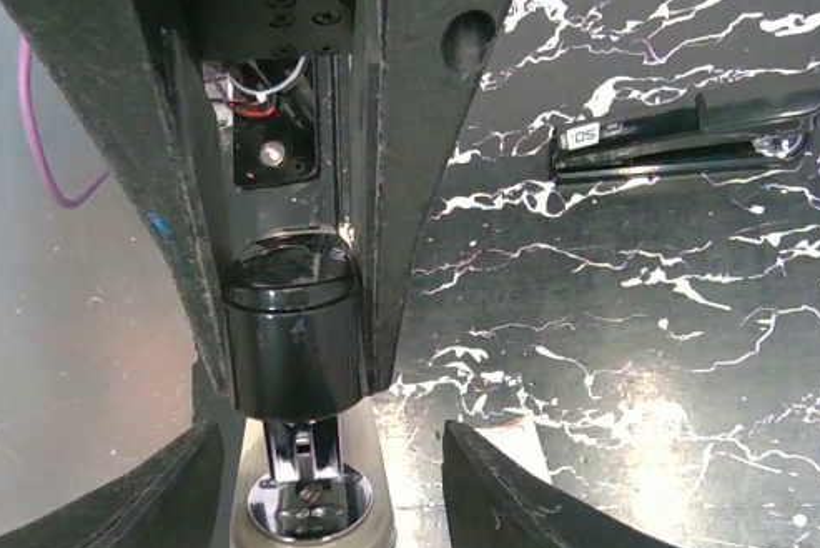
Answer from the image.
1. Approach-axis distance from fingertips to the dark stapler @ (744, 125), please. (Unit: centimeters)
Around 25.2 cm
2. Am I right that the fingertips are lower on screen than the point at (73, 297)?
Yes
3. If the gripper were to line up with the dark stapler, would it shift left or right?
Right
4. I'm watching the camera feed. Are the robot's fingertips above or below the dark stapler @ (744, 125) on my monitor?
Below
